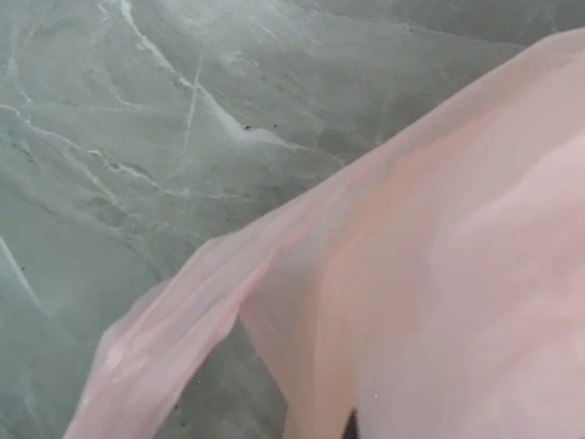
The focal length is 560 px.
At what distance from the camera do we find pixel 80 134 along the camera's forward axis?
20.5cm

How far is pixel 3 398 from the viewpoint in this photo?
0.610ft

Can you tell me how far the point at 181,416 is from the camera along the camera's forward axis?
18.2 cm

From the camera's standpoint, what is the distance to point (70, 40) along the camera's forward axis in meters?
0.214

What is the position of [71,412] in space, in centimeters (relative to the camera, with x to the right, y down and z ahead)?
(-5.9, 4.8, 18.4)

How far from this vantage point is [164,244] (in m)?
0.195

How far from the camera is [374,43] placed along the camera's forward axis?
210mm

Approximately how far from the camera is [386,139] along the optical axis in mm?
200

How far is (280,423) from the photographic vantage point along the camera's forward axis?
18.1 centimetres

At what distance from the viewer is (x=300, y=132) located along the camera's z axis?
0.665ft
